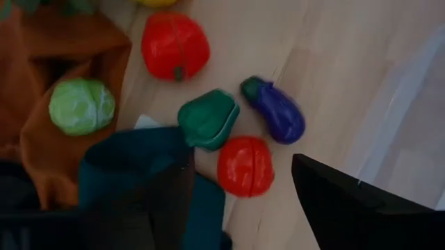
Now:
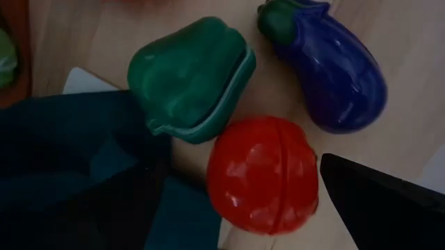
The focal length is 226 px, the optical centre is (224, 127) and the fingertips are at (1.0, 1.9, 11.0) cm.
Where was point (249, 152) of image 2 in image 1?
[237, 153]
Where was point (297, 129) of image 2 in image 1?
[261, 141]
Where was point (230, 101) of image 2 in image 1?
[228, 127]
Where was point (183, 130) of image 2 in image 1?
[204, 142]
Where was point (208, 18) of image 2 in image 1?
[216, 89]
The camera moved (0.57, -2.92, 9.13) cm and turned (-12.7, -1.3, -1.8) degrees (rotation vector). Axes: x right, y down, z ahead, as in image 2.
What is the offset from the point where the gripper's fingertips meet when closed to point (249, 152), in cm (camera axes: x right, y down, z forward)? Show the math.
Match in image 1: (237, 153)
Lens distortion: small
Corrected for the turn = (237, 153) rotated by (12.7, 1.3, 1.8) degrees = (242, 103)
Shift in y = 103 - 152 = -49 px
Pixels from centre = 103 - 127 = -24 px
Depth = (focal length * move down - pixels from centre * move ahead) / shift = (226 * (-2.92) - (-24) * 9.13) / (-49) = (-659.92 - (-219.12)) / (-49) = -440.8 / (-49) = 9.0 cm
Right of the camera = (x - centre x) * depth / focal length = (249 - 224) * 9.0 / 226 = 1.0 cm
Down from the camera = (y - centre y) * depth / focal length = (152 - 127) * 9.0 / 226 = 1.0 cm
Offset = (right, down, depth) - fingertips = (1.0, 1.0, 9.0) - (1.0, 1.9, 11.0) = (0.0, -0.9, -2.0) cm
Between the fingers? maybe
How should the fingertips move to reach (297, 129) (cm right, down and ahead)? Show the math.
Match in image 1: (261, 141)
Lens distortion: small
Corrected for the turn = (261, 141) rotated by (12.7, 1.3, 1.8) degrees = (267, 92)
Shift in y = 92 - 129 = -37 px
Pixels from centre = 92 - 127 = -35 px
Depth = (focal length * move down - pixels from centre * move ahead) / shift = (226 * (-2.92) - (-35) * 9.13) / (-37) = (-659.92 - (-319.55)) / (-37) = -340.37 / (-37) = 9.2 cm
Right of the camera = (x - centre x) * depth / focal length = (297 - 224) * 9.2 / 226 = 3.0 cm
Down from the camera = (y - centre y) * depth / focal length = (129 - 127) * 9.2 / 226 = 0.1 cm
Offset = (right, down, depth) - fingertips = (3.0, 0.1, 9.2) - (1.0, 1.9, 11.0) = (2.0, -1.8, -1.8) cm
Between the fingers? no
